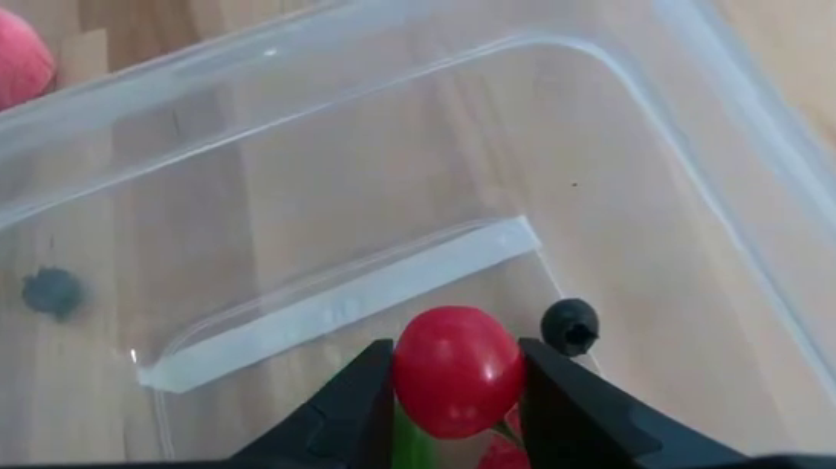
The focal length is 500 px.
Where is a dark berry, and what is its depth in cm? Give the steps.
Location: (570, 326)
Opposite edges: (541, 327), (598, 327)
Size in the image = 598 - 541 = 57 px
Real size ~ 1.5 cm
Depth = focal length * real size / size in the image = 500 * 1.5 / 57 = 13.2 cm
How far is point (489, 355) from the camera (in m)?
0.091
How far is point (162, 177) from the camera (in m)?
0.166
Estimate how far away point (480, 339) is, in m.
0.092
